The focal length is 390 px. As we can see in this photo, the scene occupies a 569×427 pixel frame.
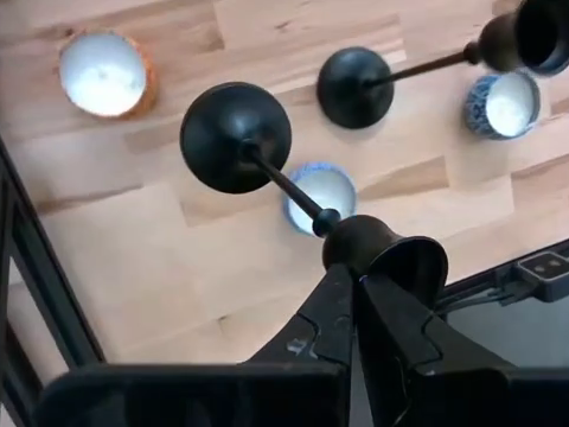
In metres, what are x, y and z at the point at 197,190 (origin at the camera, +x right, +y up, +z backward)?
(-0.074, 0.020, -0.338)

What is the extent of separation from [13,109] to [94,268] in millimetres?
136

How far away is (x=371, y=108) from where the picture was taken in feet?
1.106

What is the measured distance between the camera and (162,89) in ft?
1.037

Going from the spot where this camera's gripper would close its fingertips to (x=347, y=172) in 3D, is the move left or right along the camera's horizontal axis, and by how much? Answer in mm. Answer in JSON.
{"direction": "right", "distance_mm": 41}

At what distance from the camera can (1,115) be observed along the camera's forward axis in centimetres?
30.2

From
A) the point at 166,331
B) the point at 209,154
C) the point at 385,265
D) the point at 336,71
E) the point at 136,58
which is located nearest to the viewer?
the point at 385,265

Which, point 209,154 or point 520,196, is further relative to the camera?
point 520,196

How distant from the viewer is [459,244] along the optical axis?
1.292 feet

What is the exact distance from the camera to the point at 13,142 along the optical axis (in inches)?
12.10

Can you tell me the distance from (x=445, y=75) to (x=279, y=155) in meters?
0.214

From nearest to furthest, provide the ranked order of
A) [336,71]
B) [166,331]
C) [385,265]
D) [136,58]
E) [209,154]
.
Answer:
[385,265], [209,154], [136,58], [336,71], [166,331]

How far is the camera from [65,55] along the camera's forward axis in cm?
27.2

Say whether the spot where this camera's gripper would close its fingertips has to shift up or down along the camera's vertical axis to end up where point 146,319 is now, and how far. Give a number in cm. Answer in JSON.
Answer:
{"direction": "down", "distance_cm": 7.6}

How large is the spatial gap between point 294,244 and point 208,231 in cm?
8.0

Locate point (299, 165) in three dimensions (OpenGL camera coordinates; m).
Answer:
(0.014, 0.043, -0.347)

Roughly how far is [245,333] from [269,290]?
50mm

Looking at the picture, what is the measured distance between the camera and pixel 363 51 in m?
0.329

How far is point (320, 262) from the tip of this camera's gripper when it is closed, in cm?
26.6

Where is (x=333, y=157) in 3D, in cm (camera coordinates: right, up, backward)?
(4.6, 5.2, -35.1)

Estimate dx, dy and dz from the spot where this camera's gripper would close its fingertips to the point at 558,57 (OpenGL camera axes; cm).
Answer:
(8.9, 8.1, -3.3)

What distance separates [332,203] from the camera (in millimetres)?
325

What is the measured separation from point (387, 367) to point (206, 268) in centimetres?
30.2

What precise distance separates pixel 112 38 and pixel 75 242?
16.6cm

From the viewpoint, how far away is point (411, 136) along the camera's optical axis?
0.359 m

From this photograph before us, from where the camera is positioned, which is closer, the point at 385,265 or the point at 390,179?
the point at 385,265
